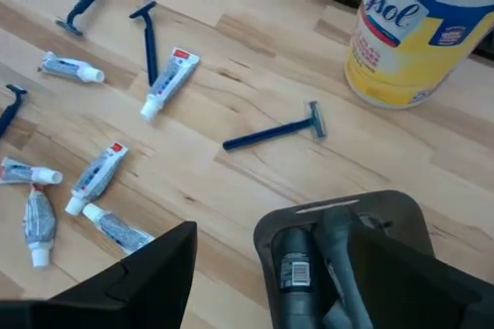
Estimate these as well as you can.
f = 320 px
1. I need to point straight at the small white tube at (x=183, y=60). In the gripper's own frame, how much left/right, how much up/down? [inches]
3.3 in to the left / 2.2 in up
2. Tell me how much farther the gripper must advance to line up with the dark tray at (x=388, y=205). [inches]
~5.5 in
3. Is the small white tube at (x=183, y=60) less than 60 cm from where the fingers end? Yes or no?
Yes
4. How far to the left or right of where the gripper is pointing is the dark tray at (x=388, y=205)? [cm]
10.8 cm to the right
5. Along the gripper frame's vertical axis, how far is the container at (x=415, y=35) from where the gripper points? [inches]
2.9 in up
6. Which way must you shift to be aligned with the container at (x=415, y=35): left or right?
Right
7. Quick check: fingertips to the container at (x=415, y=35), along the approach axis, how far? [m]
~0.168 m
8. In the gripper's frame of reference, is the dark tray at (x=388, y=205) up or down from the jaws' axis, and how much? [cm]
5.4 cm down
